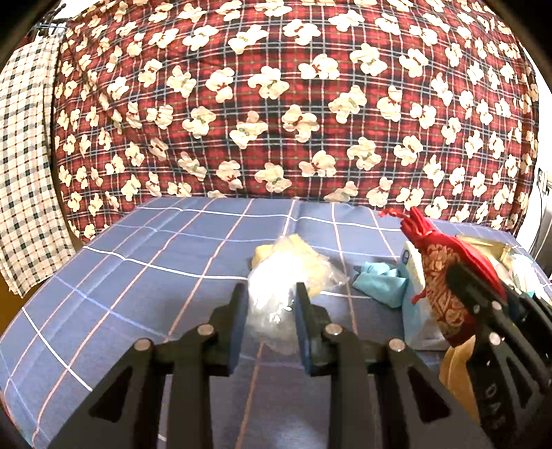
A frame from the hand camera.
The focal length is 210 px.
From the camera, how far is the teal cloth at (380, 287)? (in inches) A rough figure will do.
8 inches
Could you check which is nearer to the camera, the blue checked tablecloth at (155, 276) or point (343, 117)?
the blue checked tablecloth at (155, 276)
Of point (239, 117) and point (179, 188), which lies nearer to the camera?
point (239, 117)
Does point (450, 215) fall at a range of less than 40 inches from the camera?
yes
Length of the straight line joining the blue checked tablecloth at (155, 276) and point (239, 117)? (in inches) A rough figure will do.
13 inches
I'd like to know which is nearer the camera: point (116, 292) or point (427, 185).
point (116, 292)
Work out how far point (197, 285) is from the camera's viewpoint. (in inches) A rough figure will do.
9 inches
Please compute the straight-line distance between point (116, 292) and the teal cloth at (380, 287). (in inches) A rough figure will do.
12 inches
